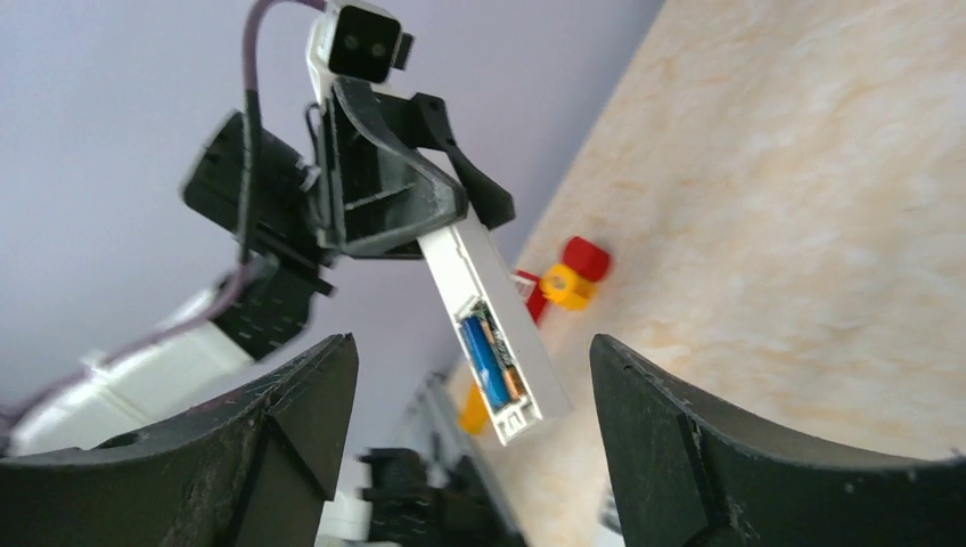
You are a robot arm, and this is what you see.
How far in the gripper's pointing direction does the blue battery lie beyond the fingertips, in centimetres? Use a full sentence.
The forward offset of the blue battery from the gripper's fingertips along the tool axis is 4 cm.

